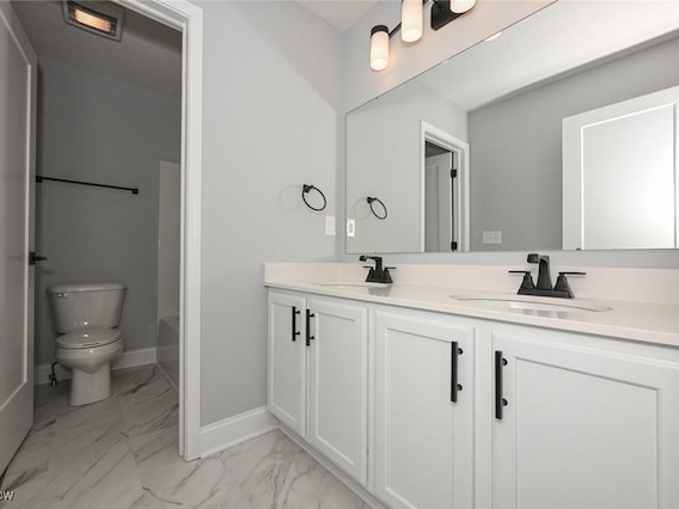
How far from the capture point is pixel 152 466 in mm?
1375

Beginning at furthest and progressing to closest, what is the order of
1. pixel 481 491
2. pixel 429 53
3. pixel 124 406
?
pixel 124 406
pixel 429 53
pixel 481 491

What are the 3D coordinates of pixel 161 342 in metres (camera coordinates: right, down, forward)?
(-1.46, 0.72, 2.57)

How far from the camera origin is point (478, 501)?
839mm

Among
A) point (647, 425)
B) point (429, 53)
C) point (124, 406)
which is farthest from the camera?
point (124, 406)

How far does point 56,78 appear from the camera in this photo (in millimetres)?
2303

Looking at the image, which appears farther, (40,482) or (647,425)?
(40,482)

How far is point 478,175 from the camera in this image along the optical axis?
4.72ft

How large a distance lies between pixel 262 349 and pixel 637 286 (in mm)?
1544

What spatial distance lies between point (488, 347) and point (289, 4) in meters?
2.04

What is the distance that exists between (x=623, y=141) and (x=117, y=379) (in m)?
3.16

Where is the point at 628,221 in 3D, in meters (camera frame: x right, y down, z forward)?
(0.92, -0.11, 1.06)

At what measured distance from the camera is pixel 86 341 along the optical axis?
1.92 metres

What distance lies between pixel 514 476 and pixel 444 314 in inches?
15.9

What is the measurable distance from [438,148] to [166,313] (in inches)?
101

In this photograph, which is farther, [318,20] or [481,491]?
[318,20]

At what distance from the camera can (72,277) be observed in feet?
7.71

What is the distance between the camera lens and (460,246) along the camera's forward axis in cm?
149

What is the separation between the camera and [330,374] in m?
1.27

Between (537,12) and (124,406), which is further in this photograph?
(124,406)

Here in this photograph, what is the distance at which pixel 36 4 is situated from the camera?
1.79 metres

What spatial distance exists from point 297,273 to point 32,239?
1386 mm

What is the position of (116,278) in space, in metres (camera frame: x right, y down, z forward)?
(-1.83, 0.20, 2.56)
